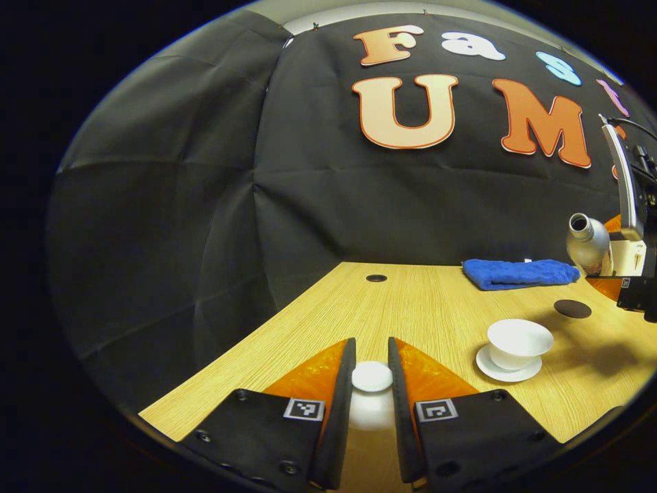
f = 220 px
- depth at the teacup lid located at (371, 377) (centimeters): 9.3
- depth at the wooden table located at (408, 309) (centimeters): 37.7
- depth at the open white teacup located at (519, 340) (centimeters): 15.5
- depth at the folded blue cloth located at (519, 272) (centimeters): 38.5
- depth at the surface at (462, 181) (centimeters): 49.3
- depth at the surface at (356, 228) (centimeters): 64.6
